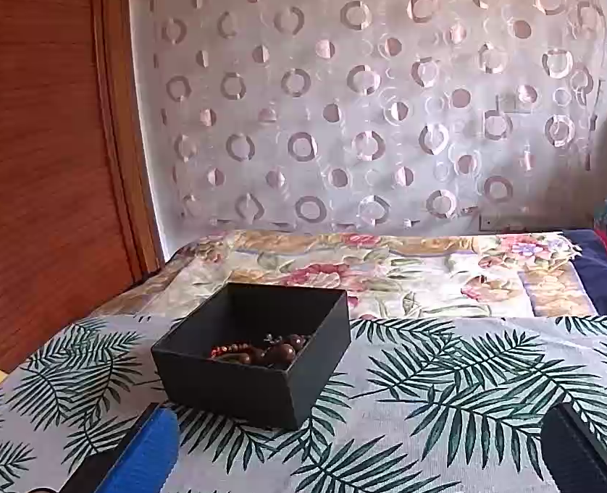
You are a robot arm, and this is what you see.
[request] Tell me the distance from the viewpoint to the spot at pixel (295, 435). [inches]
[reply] Roughly 12.1 inches
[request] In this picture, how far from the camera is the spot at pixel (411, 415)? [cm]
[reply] Roughly 30.6 centimeters
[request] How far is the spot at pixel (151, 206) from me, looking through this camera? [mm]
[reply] Roughly 2441 millimeters
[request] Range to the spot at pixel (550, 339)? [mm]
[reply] Roughly 360 millimeters
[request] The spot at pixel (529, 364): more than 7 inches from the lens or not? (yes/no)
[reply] Yes
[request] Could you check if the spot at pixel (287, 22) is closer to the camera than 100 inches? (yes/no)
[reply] Yes
